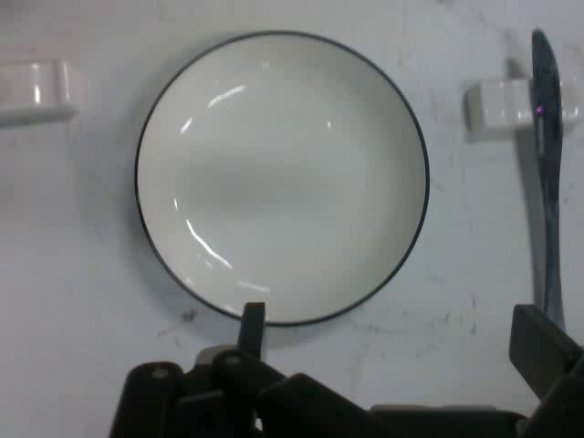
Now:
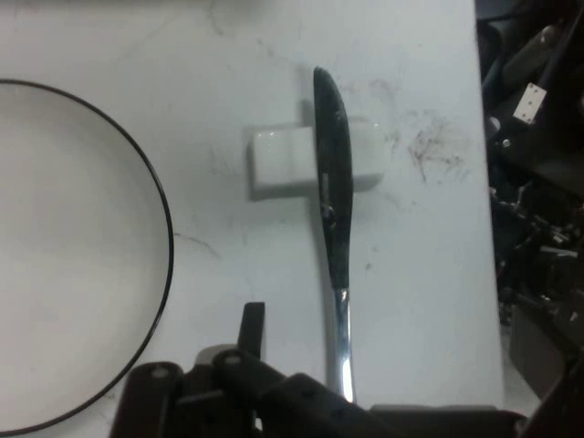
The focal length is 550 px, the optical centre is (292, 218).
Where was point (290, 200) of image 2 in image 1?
[501, 142]
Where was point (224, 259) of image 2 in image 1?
[446, 190]
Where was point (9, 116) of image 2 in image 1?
[276, 66]
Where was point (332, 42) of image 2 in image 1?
[532, 12]
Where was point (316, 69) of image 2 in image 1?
[534, 31]
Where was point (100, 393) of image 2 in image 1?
[370, 289]
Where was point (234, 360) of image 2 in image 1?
on the gripper
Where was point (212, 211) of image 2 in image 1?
[435, 150]
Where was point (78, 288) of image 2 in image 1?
[330, 210]
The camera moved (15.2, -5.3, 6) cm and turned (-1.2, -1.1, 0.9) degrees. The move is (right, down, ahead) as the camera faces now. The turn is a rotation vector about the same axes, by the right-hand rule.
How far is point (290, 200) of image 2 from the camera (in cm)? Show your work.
Same point in image 1: (501, 142)
Lens distortion: small
With the camera's turn undone = (501, 142) rotated by (1.2, 1.1, -0.9) degrees = (513, 126)
Parallax in x = 513 - 290 = 223 px
Pixels from centre = 513 - 292 = 221 px
Depth = (focal length * move right - pixels from centre * move ahead) / parallax = (550 * 15.2 - 221 * 6) / 223 = (8360 - 1326) / 223 = 7034 / 223 = 31.5 cm
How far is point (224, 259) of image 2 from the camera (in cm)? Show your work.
Same point in image 1: (446, 190)
Lens distortion: small
With the camera's turn undone = (446, 190) rotated by (1.2, 1.1, -0.9) degrees = (457, 176)
Parallax in x = 457 - 224 = 233 px
Pixels from centre = 457 - 292 = 165 px
Depth = (focal length * move right - pixels from centre * move ahead) / parallax = (550 * 15.2 - 165 * 6) / 233 = (8360 - 990) / 233 = 7370 / 233 = 31.6 cm
